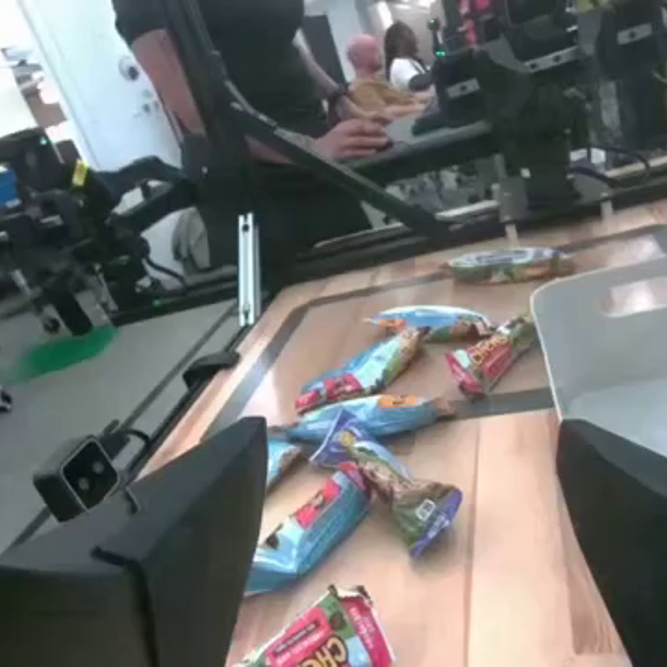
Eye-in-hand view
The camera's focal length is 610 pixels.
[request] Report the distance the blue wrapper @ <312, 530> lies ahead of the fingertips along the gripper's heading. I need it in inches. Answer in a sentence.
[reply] The remaining forward travel before the fingers are even with the blue wrapper @ <312, 530> is 6.7 in.
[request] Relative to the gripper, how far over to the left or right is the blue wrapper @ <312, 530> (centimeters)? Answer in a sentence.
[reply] The left/right gap between the gripper fingers and the blue wrapper @ <312, 530> measures 3.5 cm left.
